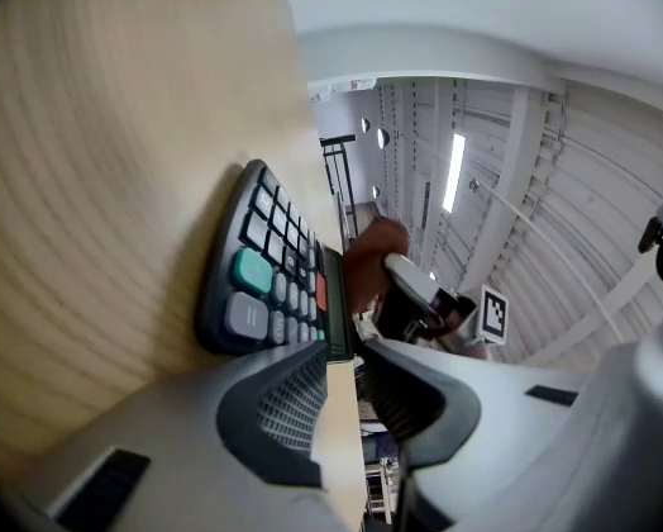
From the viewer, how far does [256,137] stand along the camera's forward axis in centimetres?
13.5

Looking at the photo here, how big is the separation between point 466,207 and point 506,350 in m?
2.379

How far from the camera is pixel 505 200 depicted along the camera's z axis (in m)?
1.574

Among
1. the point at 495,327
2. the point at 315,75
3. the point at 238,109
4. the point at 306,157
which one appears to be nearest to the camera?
the point at 238,109

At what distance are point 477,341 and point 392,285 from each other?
0.123 metres

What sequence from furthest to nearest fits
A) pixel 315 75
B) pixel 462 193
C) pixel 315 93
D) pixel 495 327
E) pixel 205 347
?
pixel 462 193 → pixel 315 93 → pixel 315 75 → pixel 495 327 → pixel 205 347

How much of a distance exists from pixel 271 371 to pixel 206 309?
1.47 inches

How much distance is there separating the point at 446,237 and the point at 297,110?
408.0cm

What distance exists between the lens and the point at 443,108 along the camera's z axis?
2286mm

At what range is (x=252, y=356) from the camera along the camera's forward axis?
3.63 inches

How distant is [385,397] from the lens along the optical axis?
3.34 inches

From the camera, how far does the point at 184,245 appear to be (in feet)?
0.218

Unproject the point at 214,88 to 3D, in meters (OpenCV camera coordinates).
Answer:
(-0.073, -0.103, 0.076)

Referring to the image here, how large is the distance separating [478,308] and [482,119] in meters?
3.253

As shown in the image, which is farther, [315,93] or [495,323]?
[315,93]

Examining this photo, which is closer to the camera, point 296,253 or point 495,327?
point 296,253

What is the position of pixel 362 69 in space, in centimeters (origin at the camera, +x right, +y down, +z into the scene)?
(16.4, -112.9, 75.5)

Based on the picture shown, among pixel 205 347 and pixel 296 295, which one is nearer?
pixel 205 347

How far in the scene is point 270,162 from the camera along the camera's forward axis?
164 millimetres

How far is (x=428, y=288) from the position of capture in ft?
0.664

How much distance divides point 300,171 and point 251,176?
20.8 cm

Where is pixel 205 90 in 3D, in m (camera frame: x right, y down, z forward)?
(-0.072, -0.094, 0.069)

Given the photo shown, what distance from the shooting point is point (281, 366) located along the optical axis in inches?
3.23
